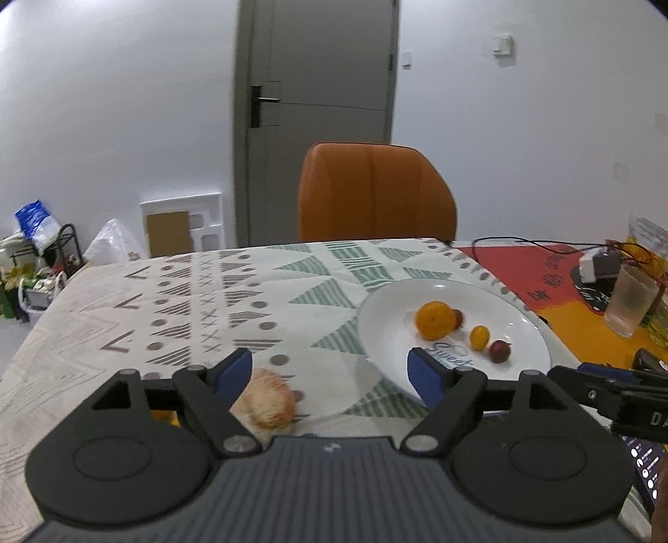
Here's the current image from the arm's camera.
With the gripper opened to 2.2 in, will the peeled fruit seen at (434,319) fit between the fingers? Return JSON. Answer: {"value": true}
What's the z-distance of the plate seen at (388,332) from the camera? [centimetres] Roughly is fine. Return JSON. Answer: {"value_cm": 32}
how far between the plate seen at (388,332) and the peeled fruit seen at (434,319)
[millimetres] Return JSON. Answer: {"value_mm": 51}
